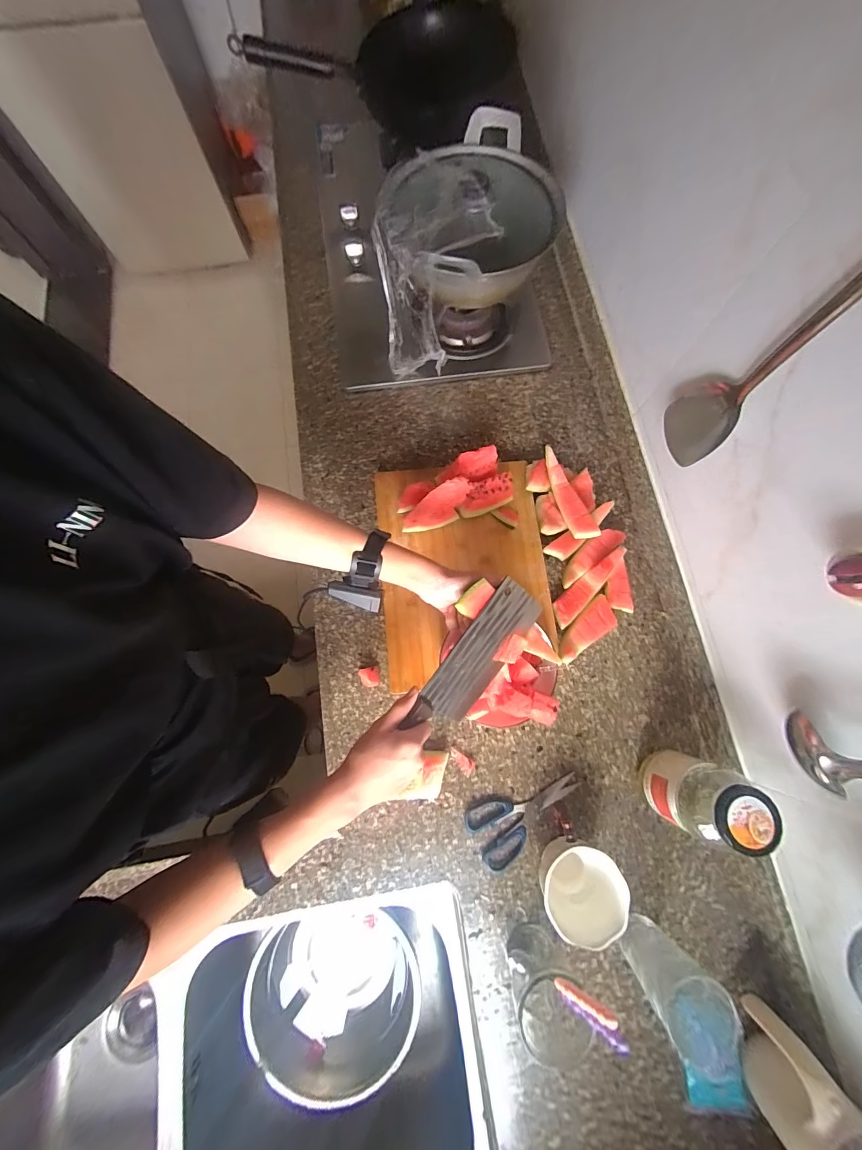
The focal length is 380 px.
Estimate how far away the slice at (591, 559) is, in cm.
64.7
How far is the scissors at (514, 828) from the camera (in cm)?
56.9
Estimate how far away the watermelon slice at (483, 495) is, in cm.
63.6
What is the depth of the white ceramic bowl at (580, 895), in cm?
51.1
